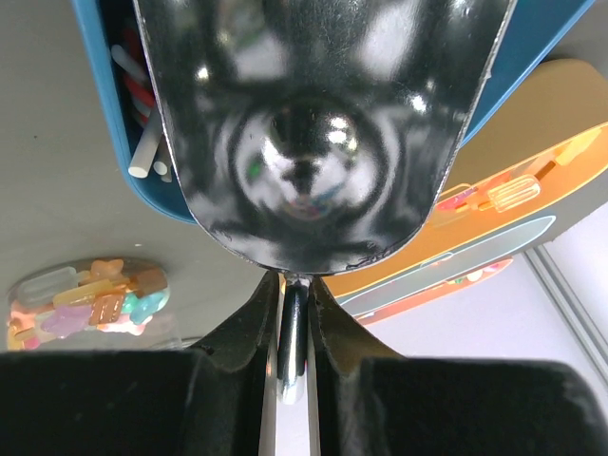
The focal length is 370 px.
camera range to the surface at (506,114) = 15.9 centimetres.
the surface at (428,222) z-depth = 25.3 centimetres.
depth to the surface at (292,116) = 7.4 centimetres.
farther of the surface at (340,47) and the surface at (377,211) = The surface at (377,211).
the surface at (113,236) depth = 17.9 centimetres.
line length the surface at (292,116) to the surface at (225,141) = 1.5 centimetres.
the surface at (225,141) distance from lens = 7.9 centimetres.
line length the surface at (428,222) to the surface at (340,47) = 20.4 centimetres.
